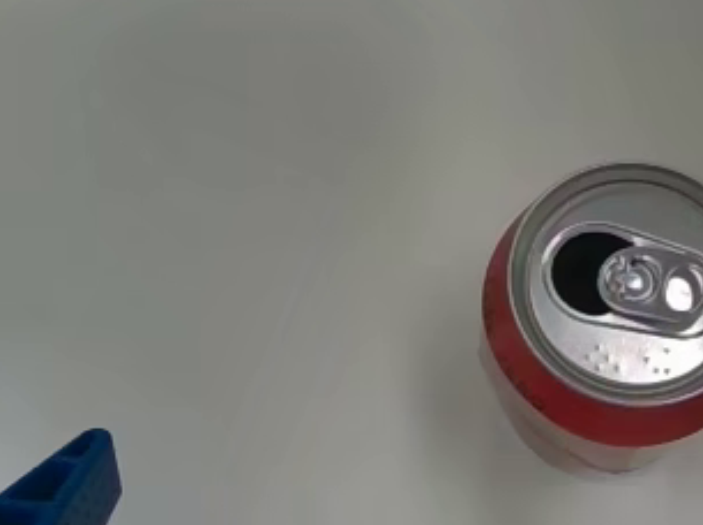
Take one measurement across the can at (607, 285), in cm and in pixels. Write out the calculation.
True size ≈ 6.1 cm
Opposite edges: (551, 190), (694, 432)
Size in the image = √((694 - 551)² + (432 - 190)²) = 281 px
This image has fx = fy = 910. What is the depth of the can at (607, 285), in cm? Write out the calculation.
Distance = focal length · true size / size in the image = 910 · 6.1 / 281 = 19.8 cm
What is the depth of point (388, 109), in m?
0.350
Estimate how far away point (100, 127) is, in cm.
35.8
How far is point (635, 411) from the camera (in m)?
0.189
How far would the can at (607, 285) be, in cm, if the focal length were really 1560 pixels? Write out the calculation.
Distance = focal length · true size / size in the image = 1560 · 6.1 / 281 = 33.9 cm
